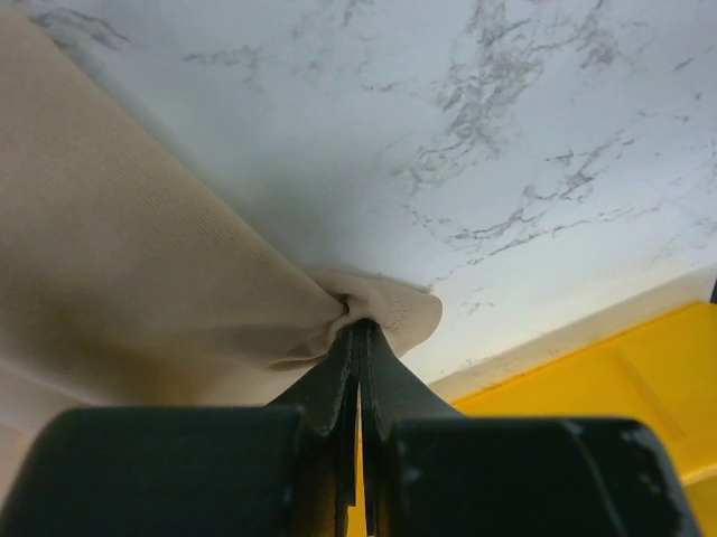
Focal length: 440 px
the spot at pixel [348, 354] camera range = 0.108 metres
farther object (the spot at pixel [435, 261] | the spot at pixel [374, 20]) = the spot at pixel [435, 261]
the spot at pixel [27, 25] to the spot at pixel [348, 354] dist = 0.090 metres
